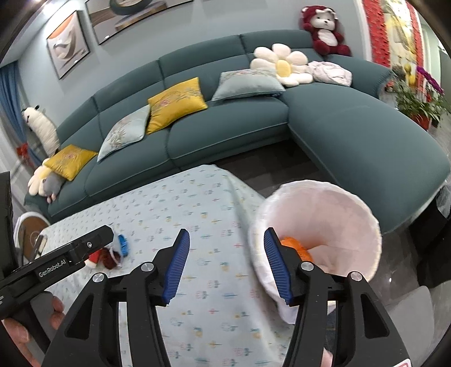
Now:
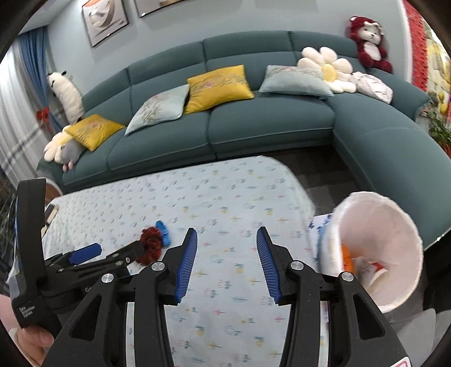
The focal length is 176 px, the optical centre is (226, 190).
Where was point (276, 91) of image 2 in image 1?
[228, 97]
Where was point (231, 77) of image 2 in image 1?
[186, 91]
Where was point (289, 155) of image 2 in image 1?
[253, 156]
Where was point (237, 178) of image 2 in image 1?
[181, 189]
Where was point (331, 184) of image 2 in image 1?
[297, 177]
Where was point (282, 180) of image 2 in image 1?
[219, 184]
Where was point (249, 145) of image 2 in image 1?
[207, 154]
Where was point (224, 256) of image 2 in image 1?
hidden
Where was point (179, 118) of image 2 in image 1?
[142, 140]
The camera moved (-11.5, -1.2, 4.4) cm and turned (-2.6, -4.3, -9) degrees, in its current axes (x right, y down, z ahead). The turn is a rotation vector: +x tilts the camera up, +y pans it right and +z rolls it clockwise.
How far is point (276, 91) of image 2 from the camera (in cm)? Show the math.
Match in image 1: (228, 97)
Lens distortion: too large to triangulate
Estimated depth ≈ 86.0 cm
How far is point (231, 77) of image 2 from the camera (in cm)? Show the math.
Match in image 1: (186, 91)
Lens distortion: too large to triangulate
Estimated depth ≈ 95.2 cm
